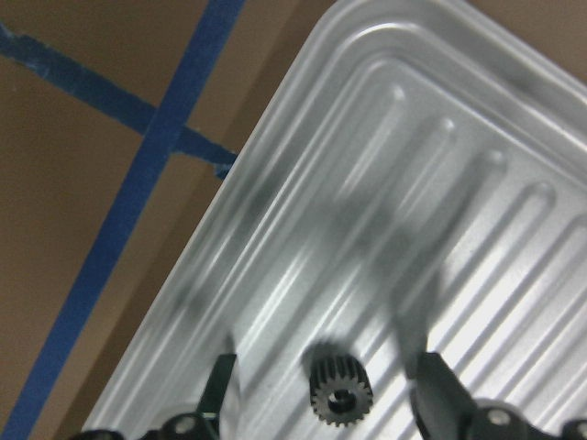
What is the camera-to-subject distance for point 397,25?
0.13 metres

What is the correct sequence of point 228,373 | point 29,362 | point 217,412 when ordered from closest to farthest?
1. point 217,412
2. point 228,373
3. point 29,362

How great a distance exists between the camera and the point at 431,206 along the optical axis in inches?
5.55

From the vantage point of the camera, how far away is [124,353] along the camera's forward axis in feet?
0.49

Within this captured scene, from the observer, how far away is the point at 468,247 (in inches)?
5.67

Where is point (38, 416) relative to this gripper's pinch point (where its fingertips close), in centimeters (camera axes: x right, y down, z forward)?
(-10.9, 1.7, 0.1)

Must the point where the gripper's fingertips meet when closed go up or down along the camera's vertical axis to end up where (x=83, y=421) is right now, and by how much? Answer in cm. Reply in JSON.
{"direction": "down", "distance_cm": 1.9}

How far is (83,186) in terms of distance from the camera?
0.14 meters

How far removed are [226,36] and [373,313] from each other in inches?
4.08

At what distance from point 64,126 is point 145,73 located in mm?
32

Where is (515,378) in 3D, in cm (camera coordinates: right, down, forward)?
(8.0, 5.7, 15.4)

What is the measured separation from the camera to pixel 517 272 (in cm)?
14.6

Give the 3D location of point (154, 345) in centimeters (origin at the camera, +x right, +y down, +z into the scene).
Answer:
(-4.9, 4.4, 14.9)

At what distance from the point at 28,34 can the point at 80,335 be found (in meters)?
0.10

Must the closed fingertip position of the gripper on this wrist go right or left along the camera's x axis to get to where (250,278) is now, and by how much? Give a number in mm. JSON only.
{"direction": "left", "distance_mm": 27}

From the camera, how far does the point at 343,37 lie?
12.6cm

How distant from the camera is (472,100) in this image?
0.13 metres

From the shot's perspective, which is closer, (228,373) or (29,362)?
(228,373)

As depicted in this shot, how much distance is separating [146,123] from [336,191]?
0.07 m

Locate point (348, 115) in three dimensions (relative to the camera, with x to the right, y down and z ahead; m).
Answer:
(0.017, -0.033, 0.135)

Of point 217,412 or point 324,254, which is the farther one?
point 324,254

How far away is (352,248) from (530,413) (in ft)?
0.31

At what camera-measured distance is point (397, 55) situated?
13.1cm

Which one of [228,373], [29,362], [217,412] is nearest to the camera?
[217,412]

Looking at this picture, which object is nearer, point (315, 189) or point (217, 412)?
point (217, 412)

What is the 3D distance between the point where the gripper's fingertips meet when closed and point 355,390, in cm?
2.0
